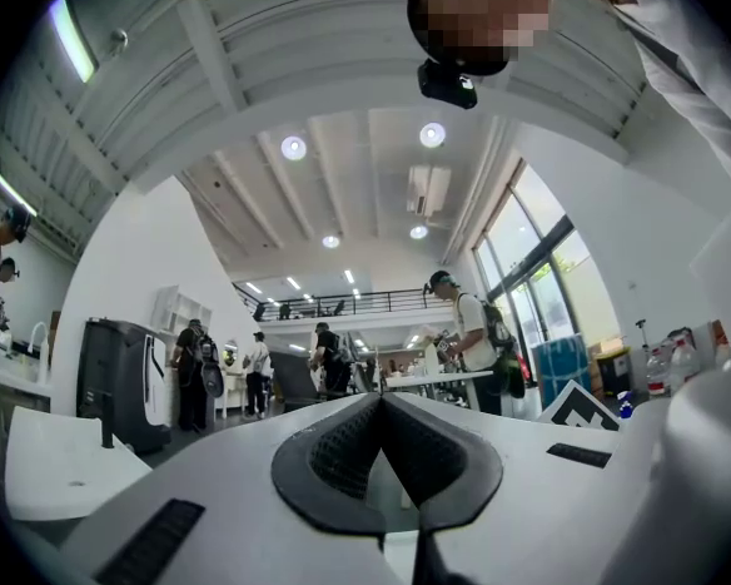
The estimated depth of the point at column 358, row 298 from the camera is 21 feet.
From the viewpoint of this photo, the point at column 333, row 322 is 19 feet away.
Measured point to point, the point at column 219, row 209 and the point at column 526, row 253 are 28 feet apart.
